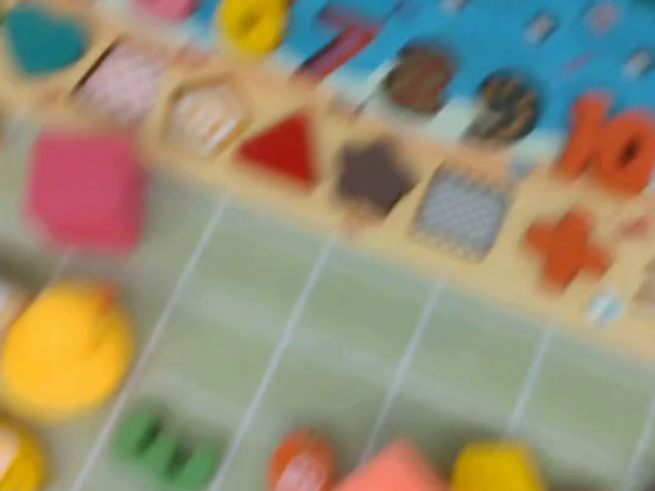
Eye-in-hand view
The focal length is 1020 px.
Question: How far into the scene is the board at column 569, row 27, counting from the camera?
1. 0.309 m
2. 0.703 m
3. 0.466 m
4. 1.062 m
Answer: 3. 0.466 m

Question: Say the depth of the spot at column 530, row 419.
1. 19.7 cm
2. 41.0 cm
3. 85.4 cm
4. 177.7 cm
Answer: 2. 41.0 cm

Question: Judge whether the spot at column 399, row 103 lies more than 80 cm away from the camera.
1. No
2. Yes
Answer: 1. No

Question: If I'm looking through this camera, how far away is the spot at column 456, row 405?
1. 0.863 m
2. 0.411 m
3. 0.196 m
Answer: 2. 0.411 m

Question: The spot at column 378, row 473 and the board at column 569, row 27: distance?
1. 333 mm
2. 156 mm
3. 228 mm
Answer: 3. 228 mm

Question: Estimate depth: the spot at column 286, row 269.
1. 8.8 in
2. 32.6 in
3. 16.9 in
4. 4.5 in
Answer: 3. 16.9 in

